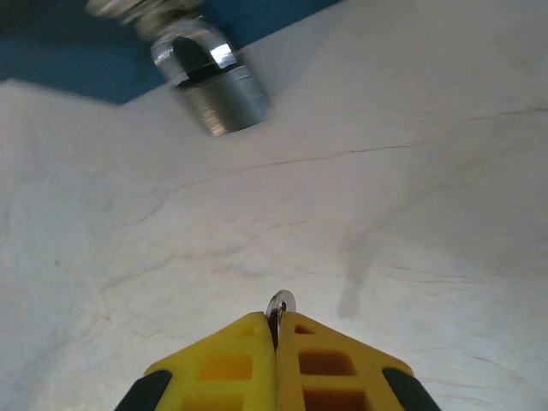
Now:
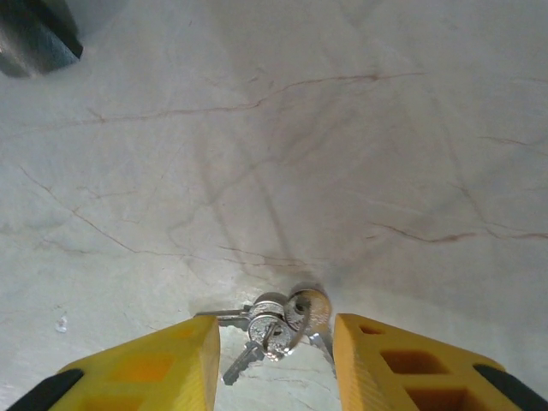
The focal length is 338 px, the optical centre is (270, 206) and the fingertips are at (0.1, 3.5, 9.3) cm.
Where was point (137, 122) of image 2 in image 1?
[312, 162]
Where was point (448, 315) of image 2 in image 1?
out of view
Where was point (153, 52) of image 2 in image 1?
[329, 106]
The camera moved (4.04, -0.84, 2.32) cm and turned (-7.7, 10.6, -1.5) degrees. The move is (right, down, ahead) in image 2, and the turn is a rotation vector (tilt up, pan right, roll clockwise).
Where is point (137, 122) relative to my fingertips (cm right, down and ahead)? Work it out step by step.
In image 1: (312, 162)
Lens distortion: small
With the camera's turn undone = (312, 162) rotated by (7.7, -10.6, 1.5) degrees = (251, 115)
Disparity in x = 251 − 137 = 114 px
Pixels from centre = 251 − 270 = -19 px
Depth = (focal length × move right − pixels from centre × move ahead) / disparity = (338 × 4.04 − (-19) × 2.32) / 114 = (1365.52 − (-44.08)) / 114 = 1409.6 / 114 = 12.4 cm
Right of the camera = (x − centre x) × depth / focal length = (137 − 270) × 12.4 / 338 = -4.9 cm
Down from the camera = (y − centre y) × depth / focal length = (122 − 206) × 12.4 / 338 = -3.1 cm
Offset = (right, down, depth) − fingertips = (-4.9, -3.1, 12.4) − (0.1, 3.5, 9.3) = (-5.0, -6.6, 3.1) cm
Between the fingers? no
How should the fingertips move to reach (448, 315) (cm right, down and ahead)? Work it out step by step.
In image 1: out of view, so can't triangulate
Estimated depth ≈ 10.7 cm
Right of the camera = (x − centre x) × depth / focal length = (448 − 270) × 10.7 / 338 = 5.6 cm
Down from the camera = (y − centre y) × depth / focal length = (315 − 206) × 10.7 / 338 = 3.5 cm
Offset = (right, down, depth) − fingertips = (5.6, 3.5, 10.7) − (0.1, 3.5, 9.3) = (5.5, 0.0, 1.4) cm
Between the fingers? no
